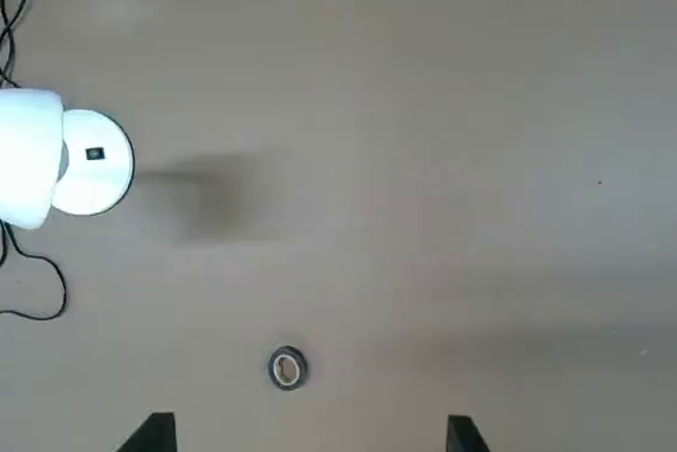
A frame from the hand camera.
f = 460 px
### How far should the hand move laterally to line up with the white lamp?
Left by 22 cm.

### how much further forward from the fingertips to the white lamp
Roughly 19 cm.

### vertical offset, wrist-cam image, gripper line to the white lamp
Up by 11 cm.

